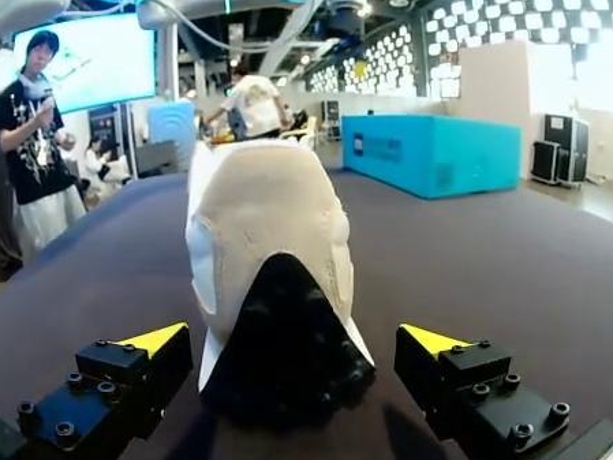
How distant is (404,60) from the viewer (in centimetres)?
596.0

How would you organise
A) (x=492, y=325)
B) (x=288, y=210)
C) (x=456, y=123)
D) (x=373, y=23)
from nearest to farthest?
(x=288, y=210) < (x=492, y=325) < (x=456, y=123) < (x=373, y=23)

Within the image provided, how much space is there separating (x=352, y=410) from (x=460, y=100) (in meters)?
6.574

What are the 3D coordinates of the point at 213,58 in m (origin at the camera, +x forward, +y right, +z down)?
(6.200, -2.367, -4.459)

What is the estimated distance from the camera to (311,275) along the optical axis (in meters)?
0.100

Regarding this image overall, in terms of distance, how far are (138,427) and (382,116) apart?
58.8cm

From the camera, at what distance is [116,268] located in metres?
0.263

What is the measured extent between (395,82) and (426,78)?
0.878 meters

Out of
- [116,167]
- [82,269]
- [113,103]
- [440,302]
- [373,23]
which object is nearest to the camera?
[440,302]

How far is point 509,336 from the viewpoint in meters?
0.151

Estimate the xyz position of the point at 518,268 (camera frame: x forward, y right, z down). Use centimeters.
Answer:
(22.9, 21.2, 3.9)

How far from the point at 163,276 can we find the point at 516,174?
2.240ft

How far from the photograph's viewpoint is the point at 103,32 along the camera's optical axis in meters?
1.160

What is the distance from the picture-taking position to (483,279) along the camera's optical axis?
220 mm

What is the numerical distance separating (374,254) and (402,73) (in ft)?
24.182

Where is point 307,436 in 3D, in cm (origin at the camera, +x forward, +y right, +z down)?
(10.9, 0.2, 9.6)

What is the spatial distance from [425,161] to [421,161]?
0.011 meters

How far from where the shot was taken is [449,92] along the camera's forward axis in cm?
522.6

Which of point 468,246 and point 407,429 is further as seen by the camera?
point 468,246

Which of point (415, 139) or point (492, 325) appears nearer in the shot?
point (492, 325)

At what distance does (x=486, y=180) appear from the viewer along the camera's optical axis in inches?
19.01

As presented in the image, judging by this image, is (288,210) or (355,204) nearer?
(288,210)

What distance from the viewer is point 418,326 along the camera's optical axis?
0.177 metres
